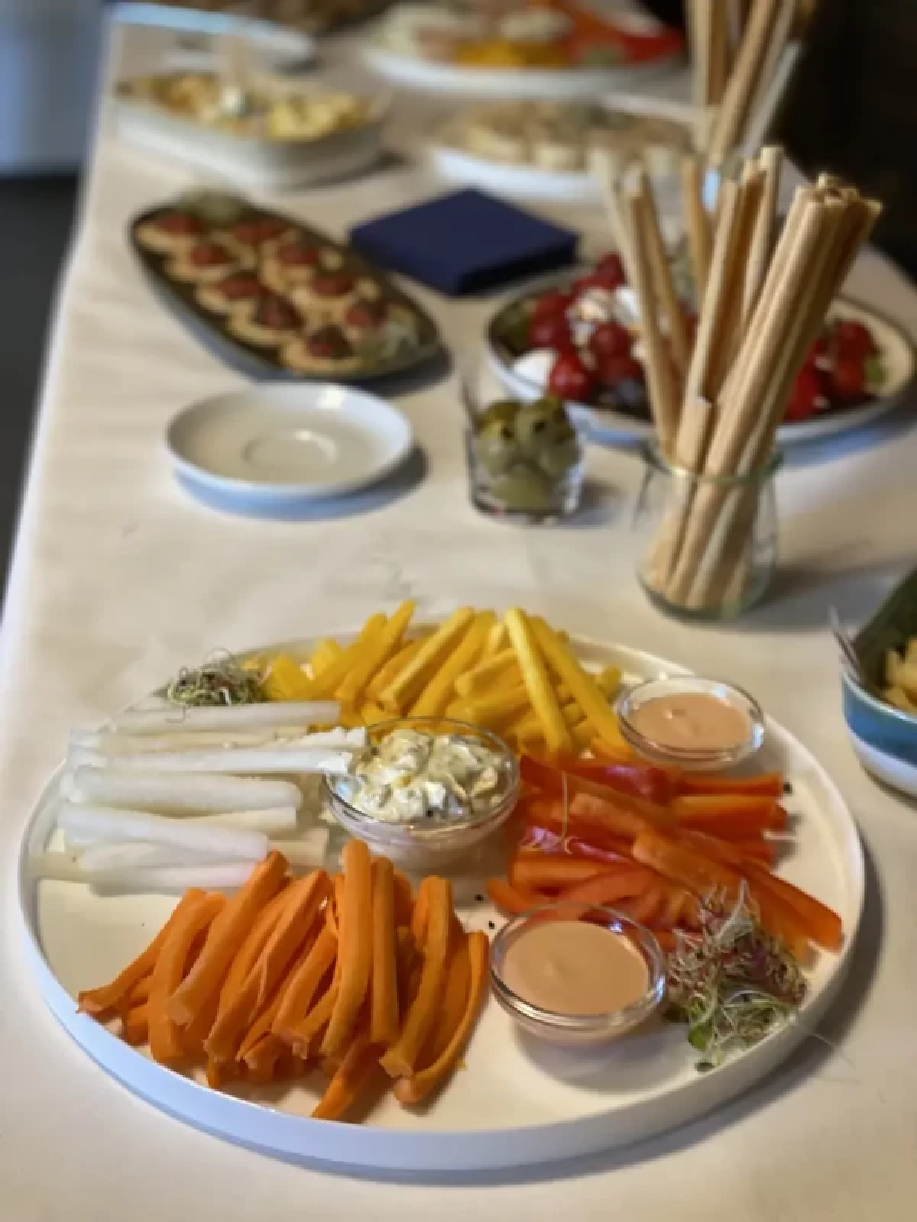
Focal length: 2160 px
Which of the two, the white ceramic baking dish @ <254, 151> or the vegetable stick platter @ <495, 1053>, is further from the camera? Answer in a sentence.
It would be the white ceramic baking dish.

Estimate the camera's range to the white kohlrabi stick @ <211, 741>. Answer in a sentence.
I'd say 99.9 cm.

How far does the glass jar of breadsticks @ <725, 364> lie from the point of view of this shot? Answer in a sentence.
That's 108.3 cm.

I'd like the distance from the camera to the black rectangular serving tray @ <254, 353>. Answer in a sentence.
I'd estimate 139.4 cm.

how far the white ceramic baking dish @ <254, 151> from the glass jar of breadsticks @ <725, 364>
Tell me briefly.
Roughly 76.5 cm.

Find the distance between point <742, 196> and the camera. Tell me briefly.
103.6 cm from the camera.

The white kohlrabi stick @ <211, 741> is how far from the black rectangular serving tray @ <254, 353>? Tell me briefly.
Somewhere around 45.5 cm.

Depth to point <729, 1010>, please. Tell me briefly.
About 88.1 cm from the camera.

